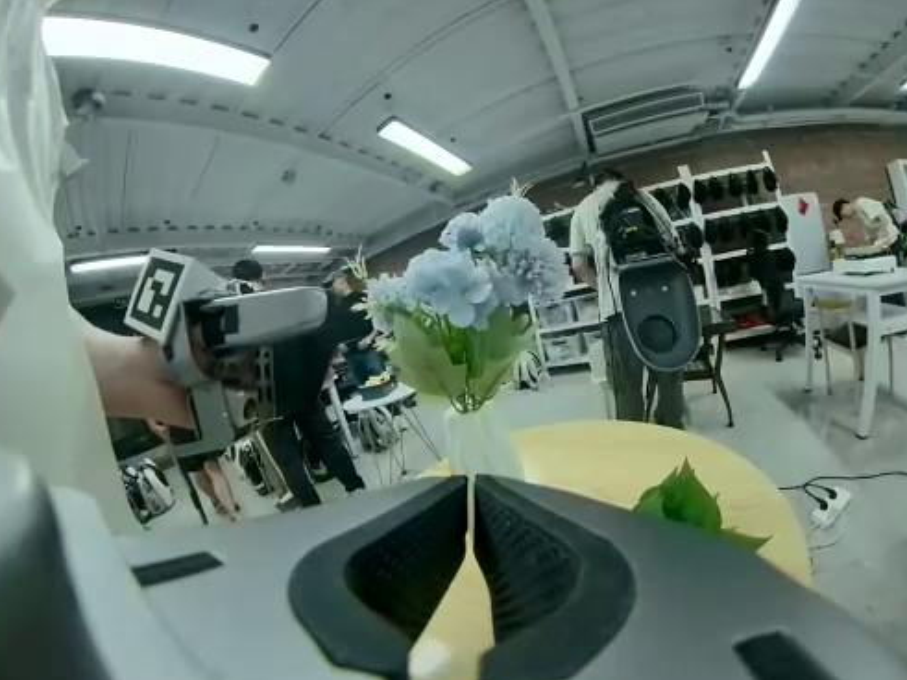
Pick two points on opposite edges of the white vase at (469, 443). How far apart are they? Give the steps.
Physical span ~ 5.6 cm
Edge pixels: (447, 443), (510, 443)
Span in the image = 510 - 447 = 63 px
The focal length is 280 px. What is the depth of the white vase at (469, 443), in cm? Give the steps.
Depth = focal length * physical span / span in the image = 280 * 5.6 / 63 = 24.9 cm
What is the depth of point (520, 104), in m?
2.219
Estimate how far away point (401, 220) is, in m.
4.358
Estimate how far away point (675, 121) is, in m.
2.199
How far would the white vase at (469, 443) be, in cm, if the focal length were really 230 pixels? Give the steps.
Depth = focal length * physical span / span in the image = 230 * 5.6 / 63 = 20.4 cm
